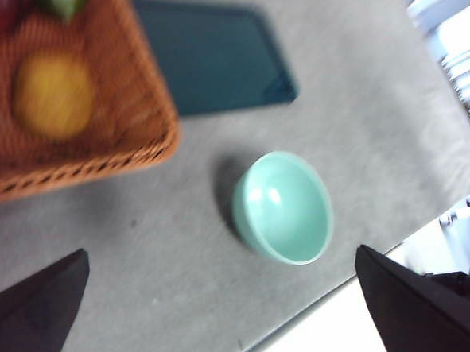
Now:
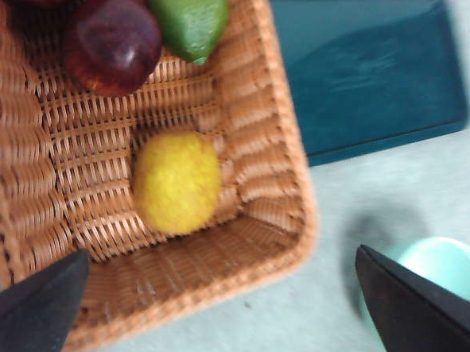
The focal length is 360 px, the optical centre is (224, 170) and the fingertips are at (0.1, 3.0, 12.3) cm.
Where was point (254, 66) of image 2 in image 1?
[113, 25]
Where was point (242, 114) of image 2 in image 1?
[109, 63]
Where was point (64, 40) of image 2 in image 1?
out of view
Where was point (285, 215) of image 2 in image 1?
[153, 129]
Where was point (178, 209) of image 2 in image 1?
[55, 107]
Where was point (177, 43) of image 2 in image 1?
[48, 1]
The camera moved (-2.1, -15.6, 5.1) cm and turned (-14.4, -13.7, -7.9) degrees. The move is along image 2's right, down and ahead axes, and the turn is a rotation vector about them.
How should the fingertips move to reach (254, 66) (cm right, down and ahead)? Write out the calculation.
In image 1: (113, 25)
Lens distortion: small
Without the rotation = (113, 25) rotated by (14.4, 13.7, 7.9) degrees = (223, -96)
Disparity in y = -96 - 66 = -162 px
Pixels from centre = -96 - 170 = -266 px
Depth = (focal length * move down - pixels from centre * move ahead) / disparity = (360 * (-15.6) - (-266) * 5.1) / (-162) = (-5616 - (-1356.6)) / (-162) = -4259.4 / (-162) = 26.3 cm
Right of the camera = (x - centre x) * depth / focal length = (254 - 224) * 26.3 / 360 = 2.2 cm
Down from the camera = (y - centre y) * depth / focal length = (66 - 170) * 26.3 / 360 = -7.6 cm
From the fingertips = (right, down, depth) - fingertips = (2.2, -7.6, 26.3) - (0.1, 3.0, 12.3) = (2.1, -10.6, 14.0) cm
Is that point where the fingertips would close? no
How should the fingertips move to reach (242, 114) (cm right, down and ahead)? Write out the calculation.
In image 1: (109, 63)
Lens distortion: small
Without the rotation = (109, 63) rotated by (14.4, 13.7, 7.9) degrees = (214, -49)
Disparity in y = -49 - 114 = -163 px
Pixels from centre = -49 - 170 = -219 px
Depth = (focal length * move down - pixels from centre * move ahead) / disparity = (360 * (-15.6) - (-219) * 5.1) / (-163) = (-5616 - (-1116.9)) / (-163) = -4499.1 / (-163) = 27.6 cm
Right of the camera = (x - centre x) * depth / focal length = (242 - 224) * 27.6 / 360 = 1.4 cm
Down from the camera = (y - centre y) * depth / focal length = (114 - 170) * 27.6 / 360 = -4.3 cm
From the fingertips = (right, down, depth) - fingertips = (1.4, -4.3, 27.6) - (0.1, 3.0, 12.3) = (1.3, -7.3, 15.3) cm
Is that point where the fingertips would close? no
